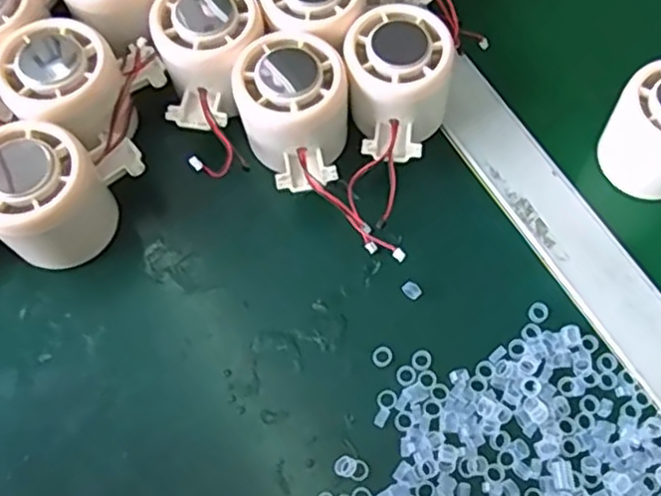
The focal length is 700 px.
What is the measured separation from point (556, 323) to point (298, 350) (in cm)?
13.0

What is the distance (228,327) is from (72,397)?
79mm

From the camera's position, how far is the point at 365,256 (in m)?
0.362

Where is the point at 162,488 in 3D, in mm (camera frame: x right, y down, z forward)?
(-77, 111, 325)

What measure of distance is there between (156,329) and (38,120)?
11.2 centimetres

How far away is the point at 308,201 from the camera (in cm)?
38.1

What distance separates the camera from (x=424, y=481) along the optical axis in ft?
1.024

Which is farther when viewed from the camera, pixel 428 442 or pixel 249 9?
pixel 249 9

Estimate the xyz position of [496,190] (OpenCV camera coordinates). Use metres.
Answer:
(0.091, -0.031, 0.376)

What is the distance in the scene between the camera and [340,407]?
33.0 cm

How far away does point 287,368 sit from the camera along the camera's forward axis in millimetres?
340

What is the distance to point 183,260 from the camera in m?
0.369

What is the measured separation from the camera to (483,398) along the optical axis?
0.326 meters

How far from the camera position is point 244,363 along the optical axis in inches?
13.50

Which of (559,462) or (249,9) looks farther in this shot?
(249,9)

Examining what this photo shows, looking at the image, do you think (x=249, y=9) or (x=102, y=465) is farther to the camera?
(x=249, y=9)

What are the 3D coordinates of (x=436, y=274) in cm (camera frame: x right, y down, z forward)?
(5.5, 1.4, 35.6)

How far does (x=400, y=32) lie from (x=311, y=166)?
0.081 metres

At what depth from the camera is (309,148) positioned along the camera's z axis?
359 millimetres

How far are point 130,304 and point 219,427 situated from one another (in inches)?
3.12

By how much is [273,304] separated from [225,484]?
0.291 ft
